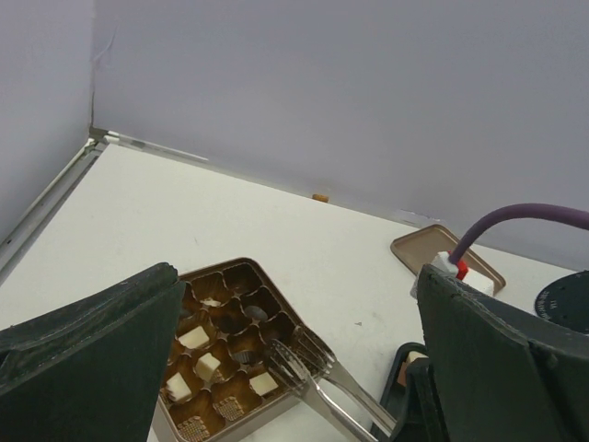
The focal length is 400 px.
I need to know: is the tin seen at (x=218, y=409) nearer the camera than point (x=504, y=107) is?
Yes
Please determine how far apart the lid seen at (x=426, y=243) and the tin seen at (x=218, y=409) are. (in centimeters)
approx 54.0 centimeters
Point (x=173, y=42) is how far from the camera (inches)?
Point (x=173, y=42) sits about 25.5 inches away.
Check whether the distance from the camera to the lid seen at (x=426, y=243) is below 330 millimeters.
No
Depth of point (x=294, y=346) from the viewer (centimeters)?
Roughly 46.9 centimeters.
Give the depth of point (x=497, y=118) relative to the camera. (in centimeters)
Approximately 71.4 centimeters.
